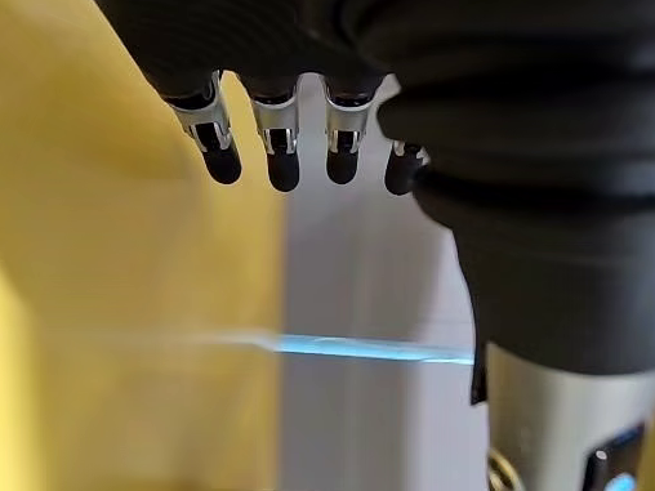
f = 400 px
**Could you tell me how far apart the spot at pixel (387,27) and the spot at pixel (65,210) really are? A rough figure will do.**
approx. 13 centimetres

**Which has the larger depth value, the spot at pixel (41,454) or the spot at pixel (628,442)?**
the spot at pixel (41,454)

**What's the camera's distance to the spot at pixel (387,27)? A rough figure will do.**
approx. 6 centimetres

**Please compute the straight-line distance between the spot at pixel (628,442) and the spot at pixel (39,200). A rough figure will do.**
approx. 16 centimetres

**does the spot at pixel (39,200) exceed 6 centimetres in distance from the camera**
yes

